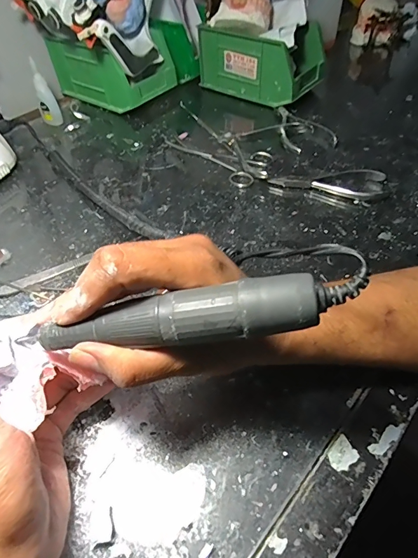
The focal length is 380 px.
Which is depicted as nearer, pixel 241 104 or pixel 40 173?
pixel 40 173

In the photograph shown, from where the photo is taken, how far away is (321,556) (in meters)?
0.206

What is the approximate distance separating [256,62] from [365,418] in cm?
49.1

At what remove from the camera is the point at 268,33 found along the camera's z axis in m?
0.528

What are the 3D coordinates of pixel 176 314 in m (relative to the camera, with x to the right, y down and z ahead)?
(-0.015, 0.017, 0.178)

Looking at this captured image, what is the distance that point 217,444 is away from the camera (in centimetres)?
24.6

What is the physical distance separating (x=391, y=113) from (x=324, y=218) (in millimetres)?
268

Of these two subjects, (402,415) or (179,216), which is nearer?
(402,415)

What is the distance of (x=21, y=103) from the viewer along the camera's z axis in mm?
621

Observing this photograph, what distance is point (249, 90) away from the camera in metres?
0.571

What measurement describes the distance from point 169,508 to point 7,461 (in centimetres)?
10.2

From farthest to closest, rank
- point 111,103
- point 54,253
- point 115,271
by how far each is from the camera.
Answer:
point 111,103 → point 54,253 → point 115,271

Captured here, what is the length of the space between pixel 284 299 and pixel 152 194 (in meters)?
0.298

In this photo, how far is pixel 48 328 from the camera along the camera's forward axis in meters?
0.200

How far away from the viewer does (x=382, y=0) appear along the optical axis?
2.190ft

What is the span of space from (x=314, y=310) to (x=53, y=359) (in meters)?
0.143

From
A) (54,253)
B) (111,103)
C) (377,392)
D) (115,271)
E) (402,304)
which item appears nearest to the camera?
(115,271)

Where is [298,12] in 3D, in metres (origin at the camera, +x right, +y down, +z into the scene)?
(0.126, -0.373, 0.530)

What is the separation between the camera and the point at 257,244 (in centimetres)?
36.8

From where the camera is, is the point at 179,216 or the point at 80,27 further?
the point at 80,27

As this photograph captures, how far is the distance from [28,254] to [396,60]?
0.746 m

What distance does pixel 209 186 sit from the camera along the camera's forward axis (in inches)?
17.13

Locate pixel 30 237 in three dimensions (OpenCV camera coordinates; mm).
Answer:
(-183, -43, 389)
